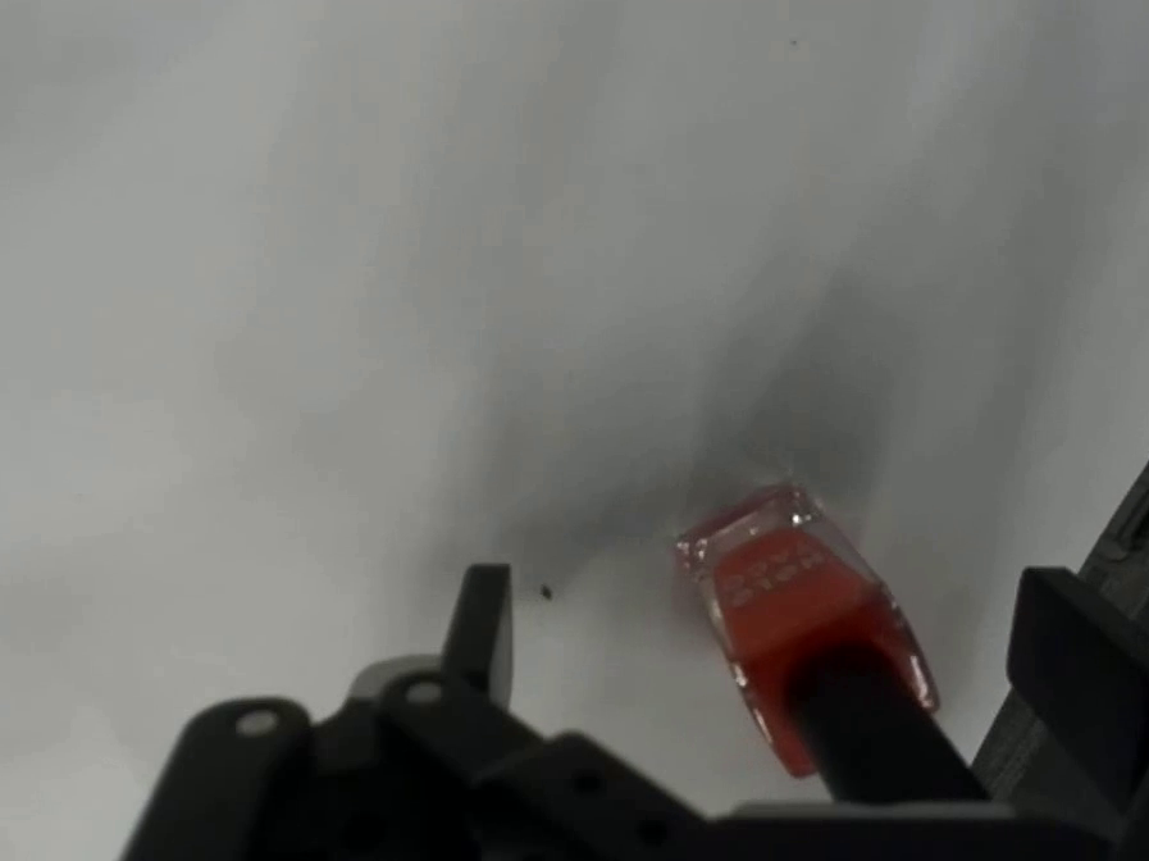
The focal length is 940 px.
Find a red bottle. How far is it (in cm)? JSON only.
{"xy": [797, 600], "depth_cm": 15.4}
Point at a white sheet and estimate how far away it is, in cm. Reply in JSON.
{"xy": [296, 299], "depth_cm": 16.1}
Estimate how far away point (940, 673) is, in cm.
20.5
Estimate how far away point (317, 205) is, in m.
0.156
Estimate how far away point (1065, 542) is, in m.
0.195
